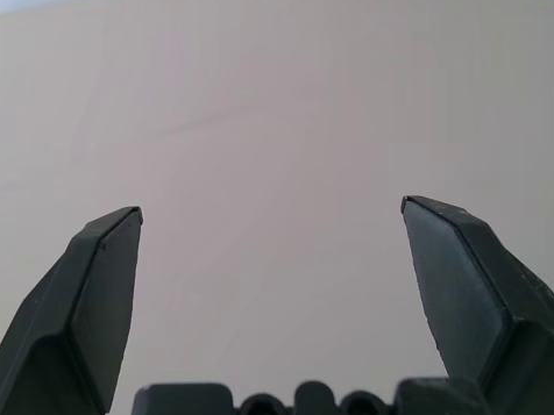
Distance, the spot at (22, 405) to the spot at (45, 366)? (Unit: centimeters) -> That's roughly 0.8 cm.
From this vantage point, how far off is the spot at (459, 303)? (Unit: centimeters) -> The spot at (459, 303) sits about 9.4 cm away.
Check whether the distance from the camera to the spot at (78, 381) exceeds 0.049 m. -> Yes
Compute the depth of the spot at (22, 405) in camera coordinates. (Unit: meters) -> Roughly 0.067 m.
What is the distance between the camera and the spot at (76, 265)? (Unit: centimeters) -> I'd say 8.8 cm.
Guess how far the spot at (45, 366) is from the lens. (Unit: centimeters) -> Somewhere near 7.4 cm.
